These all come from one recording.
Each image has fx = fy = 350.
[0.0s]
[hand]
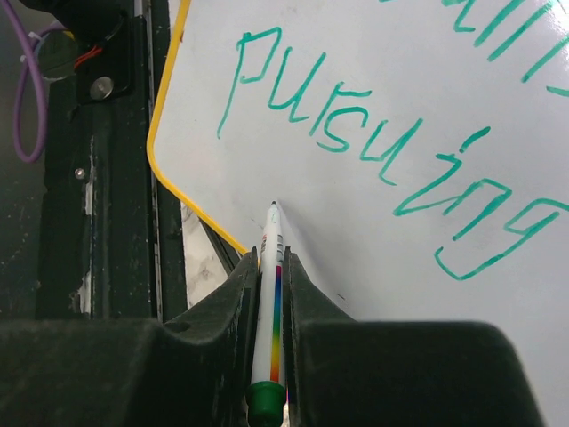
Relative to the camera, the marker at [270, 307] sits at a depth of 4.3 inches.
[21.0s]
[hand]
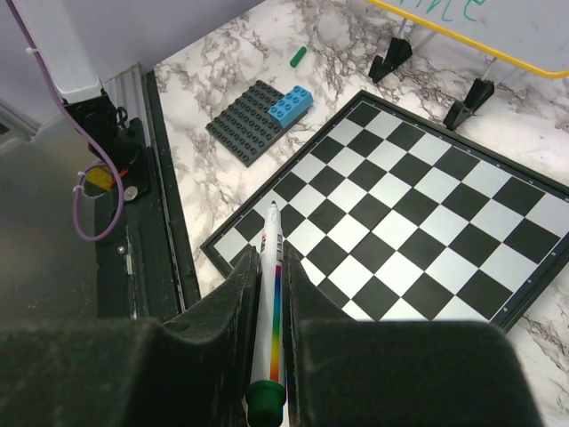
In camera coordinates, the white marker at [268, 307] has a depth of 4.4 inches.
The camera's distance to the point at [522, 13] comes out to 13.2 inches.
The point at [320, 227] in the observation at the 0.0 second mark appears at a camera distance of 8.5 inches.
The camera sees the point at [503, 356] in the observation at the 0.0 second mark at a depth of 1.4 inches.
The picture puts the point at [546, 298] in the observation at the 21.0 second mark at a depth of 12.8 inches.
